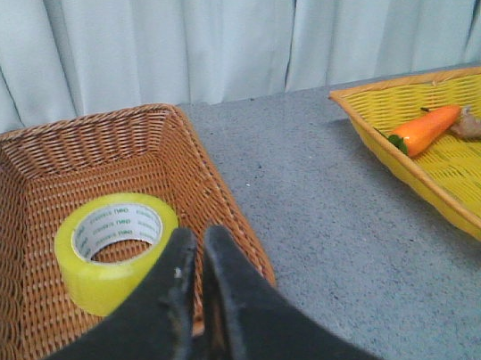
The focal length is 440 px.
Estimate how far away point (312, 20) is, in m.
0.666
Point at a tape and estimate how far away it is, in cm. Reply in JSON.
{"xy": [112, 217], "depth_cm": 43.0}
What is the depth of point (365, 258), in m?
0.437
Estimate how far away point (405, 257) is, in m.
0.436
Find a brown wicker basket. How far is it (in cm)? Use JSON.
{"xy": [13, 315], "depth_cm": 38.0}
